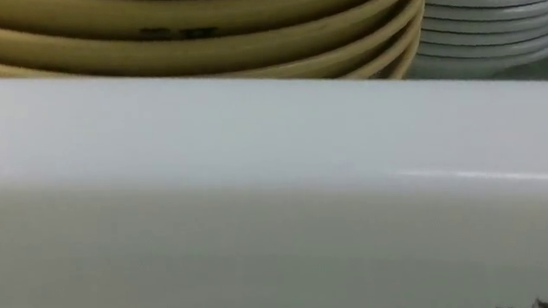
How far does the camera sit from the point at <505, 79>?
About 39.6 centimeters from the camera.

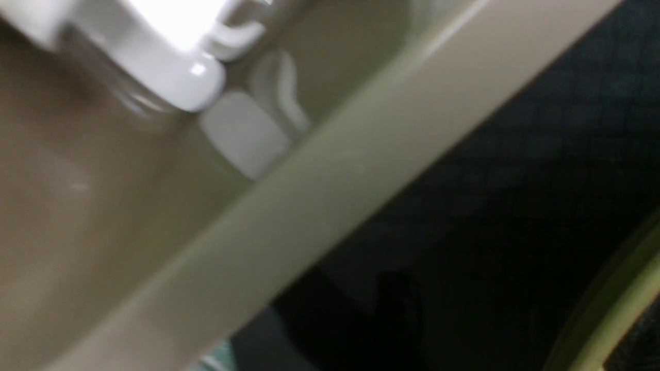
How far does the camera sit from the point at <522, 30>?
About 6.1 centimeters from the camera.

